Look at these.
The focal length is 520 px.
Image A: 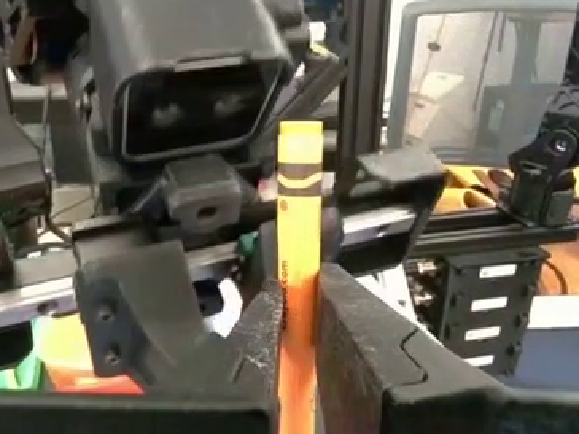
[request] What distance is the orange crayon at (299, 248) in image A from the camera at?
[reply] Roughly 0.103 m
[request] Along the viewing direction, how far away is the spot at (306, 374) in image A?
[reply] Roughly 0.095 m
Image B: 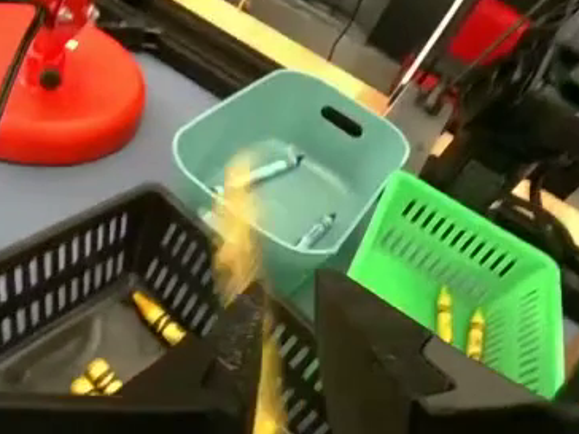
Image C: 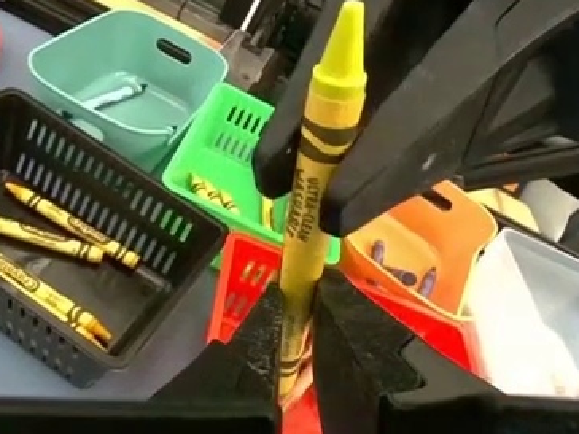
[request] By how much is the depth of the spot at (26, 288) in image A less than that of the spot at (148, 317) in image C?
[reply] 0.123 m
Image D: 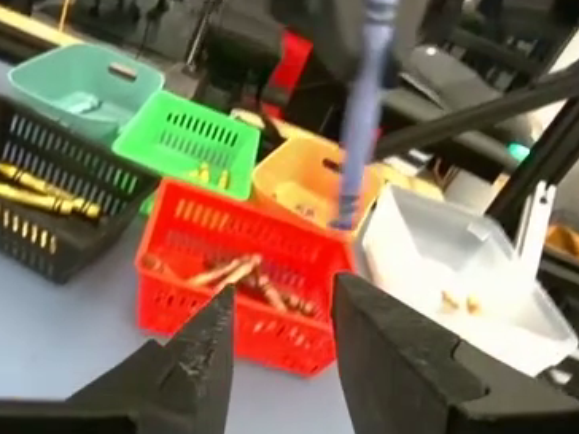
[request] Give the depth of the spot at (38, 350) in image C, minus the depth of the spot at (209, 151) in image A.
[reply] 0.061 m
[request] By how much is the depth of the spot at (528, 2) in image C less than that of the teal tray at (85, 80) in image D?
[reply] 0.434 m
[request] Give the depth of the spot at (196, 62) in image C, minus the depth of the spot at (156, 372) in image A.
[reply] 0.276 m
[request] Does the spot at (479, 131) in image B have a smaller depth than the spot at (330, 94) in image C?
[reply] No
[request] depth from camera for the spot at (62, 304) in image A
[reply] Roughly 0.151 m
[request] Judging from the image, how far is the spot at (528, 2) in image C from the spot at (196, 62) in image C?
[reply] Roughly 0.364 m
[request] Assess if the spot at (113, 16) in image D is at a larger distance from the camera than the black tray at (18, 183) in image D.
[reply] Yes
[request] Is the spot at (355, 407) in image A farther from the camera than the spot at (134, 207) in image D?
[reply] No
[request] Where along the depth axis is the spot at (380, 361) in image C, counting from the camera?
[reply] Roughly 0.068 m
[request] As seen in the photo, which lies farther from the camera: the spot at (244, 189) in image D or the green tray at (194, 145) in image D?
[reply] The green tray at (194, 145) in image D
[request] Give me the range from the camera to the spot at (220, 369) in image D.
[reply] Roughly 0.071 m
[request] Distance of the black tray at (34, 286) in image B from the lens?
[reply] Roughly 0.201 m
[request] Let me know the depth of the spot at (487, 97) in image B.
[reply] Roughly 0.345 m
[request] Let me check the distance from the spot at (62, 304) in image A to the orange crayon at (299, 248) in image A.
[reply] Roughly 0.088 m
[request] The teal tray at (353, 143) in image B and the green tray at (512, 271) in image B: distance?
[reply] Roughly 0.129 m
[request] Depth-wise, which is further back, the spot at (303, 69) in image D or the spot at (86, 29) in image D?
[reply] The spot at (86, 29) in image D
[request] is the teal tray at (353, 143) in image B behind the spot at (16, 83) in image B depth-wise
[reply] Yes
